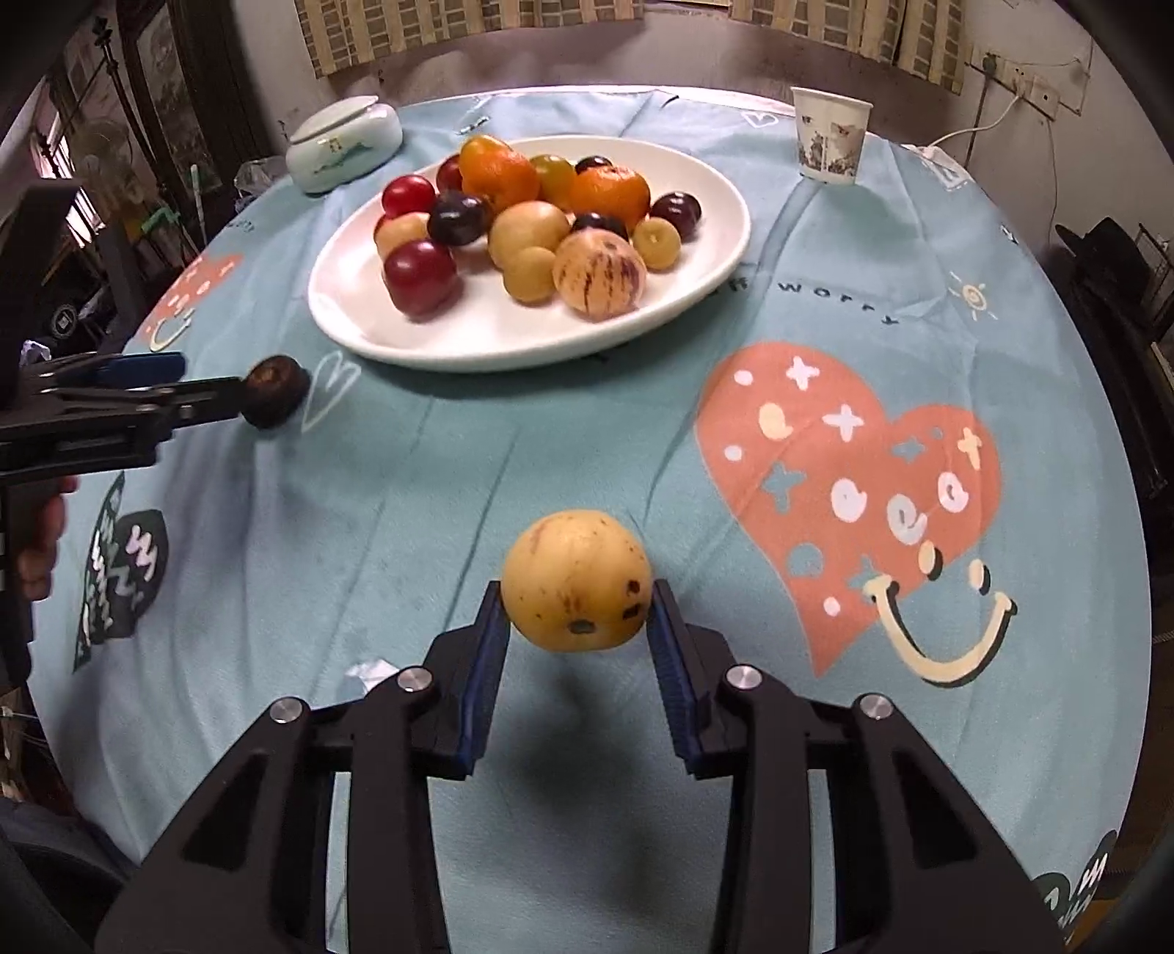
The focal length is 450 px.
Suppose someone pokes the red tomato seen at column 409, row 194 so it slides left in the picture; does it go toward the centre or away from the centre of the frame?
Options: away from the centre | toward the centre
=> away from the centre
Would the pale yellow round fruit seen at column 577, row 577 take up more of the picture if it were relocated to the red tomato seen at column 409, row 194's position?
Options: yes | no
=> no
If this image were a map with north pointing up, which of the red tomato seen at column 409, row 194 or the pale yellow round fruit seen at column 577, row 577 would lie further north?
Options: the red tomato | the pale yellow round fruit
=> the red tomato
